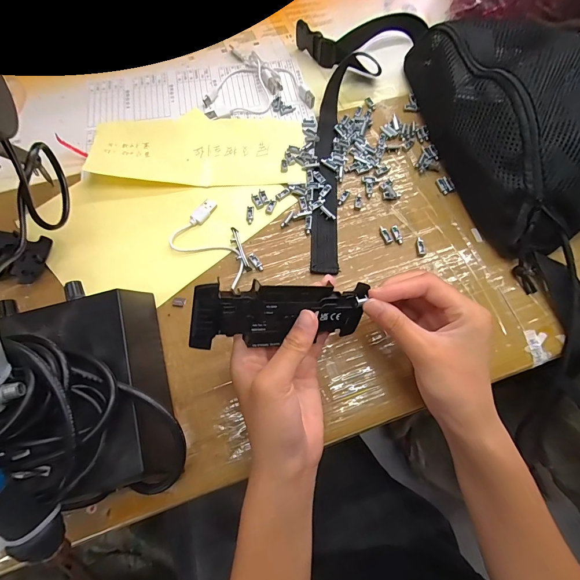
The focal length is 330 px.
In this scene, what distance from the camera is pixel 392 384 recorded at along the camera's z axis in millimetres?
266

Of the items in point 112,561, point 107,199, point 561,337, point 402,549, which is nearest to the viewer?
point 561,337

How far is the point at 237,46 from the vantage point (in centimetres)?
41.7

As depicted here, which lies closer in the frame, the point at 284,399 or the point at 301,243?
the point at 284,399

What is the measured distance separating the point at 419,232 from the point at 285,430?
22.4 cm

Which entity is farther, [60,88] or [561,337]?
[60,88]

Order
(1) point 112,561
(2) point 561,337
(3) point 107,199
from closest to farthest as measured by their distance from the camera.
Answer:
(2) point 561,337 < (3) point 107,199 < (1) point 112,561

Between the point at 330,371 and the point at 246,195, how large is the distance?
0.610 feet

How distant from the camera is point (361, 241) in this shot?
31.4 cm

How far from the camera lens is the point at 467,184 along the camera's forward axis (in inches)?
12.65

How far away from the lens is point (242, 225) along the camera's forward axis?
31.6cm

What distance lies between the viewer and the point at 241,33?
0.430 meters

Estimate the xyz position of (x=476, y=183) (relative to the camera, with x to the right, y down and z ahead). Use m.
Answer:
(0.173, -0.099, 0.308)

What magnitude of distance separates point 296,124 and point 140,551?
0.799 m

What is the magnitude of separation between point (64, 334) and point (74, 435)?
0.075 metres

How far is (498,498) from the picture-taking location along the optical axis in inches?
9.07

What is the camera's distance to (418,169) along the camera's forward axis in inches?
13.70

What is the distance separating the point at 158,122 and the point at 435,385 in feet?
1.227

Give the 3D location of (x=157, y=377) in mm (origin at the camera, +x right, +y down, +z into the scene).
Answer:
(-99, 65, 247)

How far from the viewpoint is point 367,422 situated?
10.14 inches

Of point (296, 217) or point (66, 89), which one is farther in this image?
point (66, 89)

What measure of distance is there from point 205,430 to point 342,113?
0.354 metres

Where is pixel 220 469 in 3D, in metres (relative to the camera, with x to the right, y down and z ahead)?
(-0.050, 0.130, 0.240)
